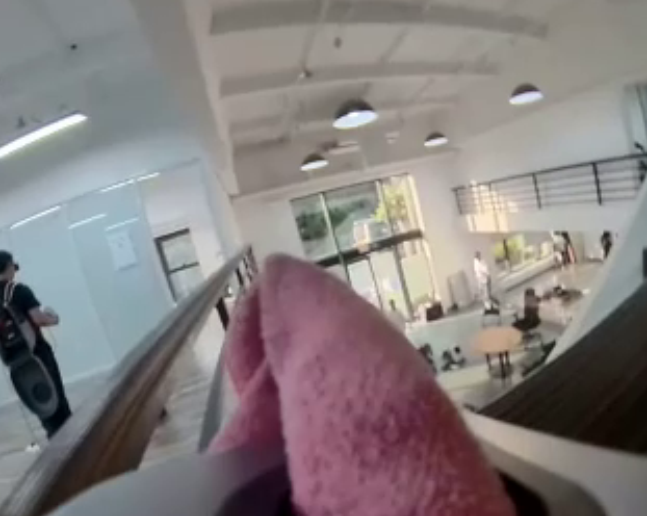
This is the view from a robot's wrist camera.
What's the distance to the spot at pixel (242,3) from the camera position? I need it in m. Tell me briefly.
I'd say 2.91 m.
What's the distance to the spot at pixel (608,163) from the camera position? I need it in m. Tell me briefly.
I'd say 3.88 m.
What's the distance to the spot at pixel (629,92) from the camera position? I need it in m. Tell me briefly.
I'd say 3.60 m.
What's the distance to the spot at pixel (154,46) from the camera position? I need it in m. Tell me briefly.
I'd say 1.27 m.
What's the distance to the spot at pixel (281,5) from the camera position? I need it in m. Tell me briefly.
I'd say 3.10 m.
What's the distance to the spot at pixel (113,250) from the camera position? I need it in m. Tell me briefly.
I'd say 3.93 m.
